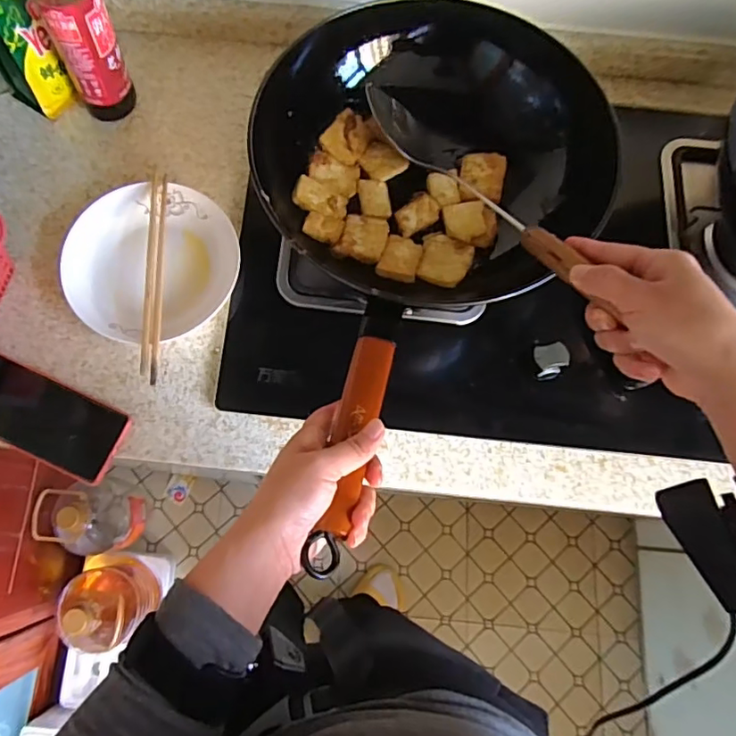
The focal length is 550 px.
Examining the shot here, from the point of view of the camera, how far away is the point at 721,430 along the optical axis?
34.4cm

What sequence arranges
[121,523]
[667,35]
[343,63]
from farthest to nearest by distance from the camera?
1. [121,523]
2. [667,35]
3. [343,63]

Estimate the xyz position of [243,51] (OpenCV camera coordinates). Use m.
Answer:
(-0.159, -0.398, 0.665)

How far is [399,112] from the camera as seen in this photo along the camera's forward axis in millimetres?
575

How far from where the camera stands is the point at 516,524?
51.48 inches

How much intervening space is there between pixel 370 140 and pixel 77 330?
367mm

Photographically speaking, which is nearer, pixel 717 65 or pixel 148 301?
pixel 148 301

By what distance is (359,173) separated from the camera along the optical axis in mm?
560

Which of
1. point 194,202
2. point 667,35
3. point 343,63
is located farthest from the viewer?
point 667,35

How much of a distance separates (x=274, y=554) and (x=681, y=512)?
0.24m

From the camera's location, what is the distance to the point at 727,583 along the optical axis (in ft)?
1.11

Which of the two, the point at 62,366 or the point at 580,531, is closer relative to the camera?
the point at 62,366

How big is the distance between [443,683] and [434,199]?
0.43 metres

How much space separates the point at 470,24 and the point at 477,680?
0.56m

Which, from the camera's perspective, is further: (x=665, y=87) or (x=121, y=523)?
(x=121, y=523)

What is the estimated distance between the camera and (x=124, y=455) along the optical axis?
0.52m

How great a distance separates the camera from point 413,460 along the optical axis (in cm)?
56.6

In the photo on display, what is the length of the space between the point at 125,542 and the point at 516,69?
1.08m

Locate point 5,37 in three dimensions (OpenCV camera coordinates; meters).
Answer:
(-0.364, -0.331, 0.499)

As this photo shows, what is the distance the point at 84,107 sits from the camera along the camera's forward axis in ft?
1.98

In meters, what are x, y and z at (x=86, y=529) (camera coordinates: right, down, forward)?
(-0.521, 0.296, 0.947)

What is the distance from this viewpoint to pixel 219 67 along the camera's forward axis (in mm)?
645

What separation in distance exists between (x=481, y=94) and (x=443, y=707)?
502 mm
